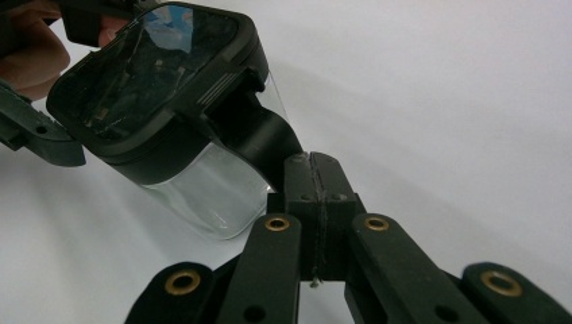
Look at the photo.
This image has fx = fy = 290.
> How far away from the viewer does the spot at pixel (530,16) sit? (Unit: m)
0.191m
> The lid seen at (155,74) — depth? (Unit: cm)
10.7cm
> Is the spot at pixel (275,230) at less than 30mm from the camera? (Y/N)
N
